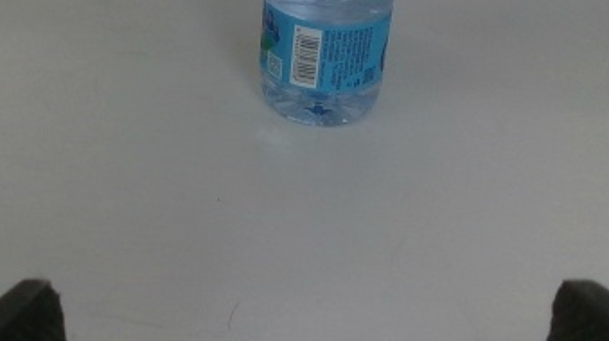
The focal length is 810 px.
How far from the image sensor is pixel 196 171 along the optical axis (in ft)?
1.277

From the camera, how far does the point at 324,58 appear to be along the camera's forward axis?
15.64 inches

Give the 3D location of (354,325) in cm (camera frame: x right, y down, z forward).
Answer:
(1.9, 6.0, 32.0)

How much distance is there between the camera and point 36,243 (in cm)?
34.0

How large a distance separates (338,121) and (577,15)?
0.239 meters

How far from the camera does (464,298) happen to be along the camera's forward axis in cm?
33.8

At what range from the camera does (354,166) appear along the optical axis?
0.404 meters

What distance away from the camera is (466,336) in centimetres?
32.1

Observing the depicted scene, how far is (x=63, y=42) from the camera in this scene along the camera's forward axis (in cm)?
47.5

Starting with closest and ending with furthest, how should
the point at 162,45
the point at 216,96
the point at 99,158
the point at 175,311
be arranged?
1. the point at 175,311
2. the point at 99,158
3. the point at 216,96
4. the point at 162,45

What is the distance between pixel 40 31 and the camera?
1.580ft

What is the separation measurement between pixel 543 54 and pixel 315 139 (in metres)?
0.184

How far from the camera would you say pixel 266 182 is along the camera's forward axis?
387 mm

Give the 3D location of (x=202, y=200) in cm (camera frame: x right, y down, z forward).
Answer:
(-4.7, 1.4, 37.3)

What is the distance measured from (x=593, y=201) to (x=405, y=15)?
202 millimetres

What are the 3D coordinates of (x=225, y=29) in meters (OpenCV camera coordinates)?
(-0.050, -0.089, 0.506)

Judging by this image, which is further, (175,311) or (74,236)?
(74,236)

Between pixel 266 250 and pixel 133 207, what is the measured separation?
0.064 meters

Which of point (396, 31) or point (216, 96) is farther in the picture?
point (396, 31)

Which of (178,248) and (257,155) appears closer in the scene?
(178,248)

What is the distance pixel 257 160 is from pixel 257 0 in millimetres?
180

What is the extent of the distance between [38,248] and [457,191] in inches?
7.64

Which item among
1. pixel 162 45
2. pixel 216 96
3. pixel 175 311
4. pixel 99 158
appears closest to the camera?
pixel 175 311
